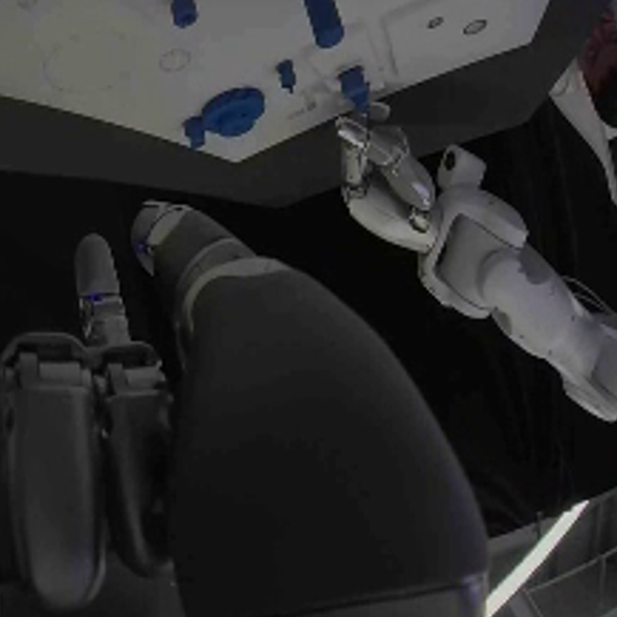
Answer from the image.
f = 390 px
The point at x=507, y=496 vs the point at x=308, y=163: how much deeper into the scene is the first? Measure in cm. No need to be exact.
Approximately 59 cm.
What is the depth value of the point at x=112, y=92? Measure in cm. No need to be exact.
Approximately 24 cm.
Work out how far the point at x=499, y=373 is from the camera's viewpoint. Measure in cm. No need to be exact.
Approximately 122 cm.
From this vantage point, how far off is the point at x=135, y=7? Measure in cm. No need to be exact.
Approximately 16 cm.
